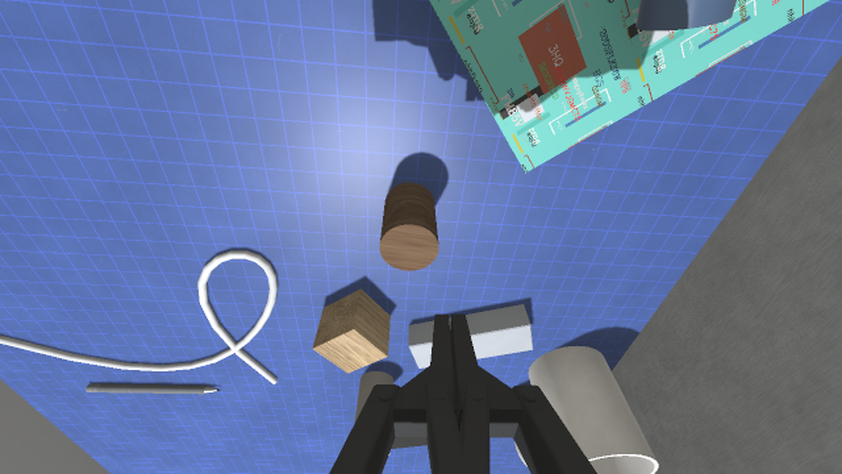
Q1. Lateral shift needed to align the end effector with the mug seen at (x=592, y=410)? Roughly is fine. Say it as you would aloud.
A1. right one hundred thirty-seven millimetres

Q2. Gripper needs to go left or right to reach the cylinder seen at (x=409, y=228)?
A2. left

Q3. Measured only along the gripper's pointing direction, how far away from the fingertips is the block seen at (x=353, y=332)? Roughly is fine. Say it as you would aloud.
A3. eighty-three millimetres

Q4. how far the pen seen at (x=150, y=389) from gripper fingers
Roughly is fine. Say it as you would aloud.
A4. four hundred three millimetres

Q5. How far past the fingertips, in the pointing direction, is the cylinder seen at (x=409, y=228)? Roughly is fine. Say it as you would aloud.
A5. seventy-six millimetres

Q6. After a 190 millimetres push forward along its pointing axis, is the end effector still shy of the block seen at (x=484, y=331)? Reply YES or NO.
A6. NO

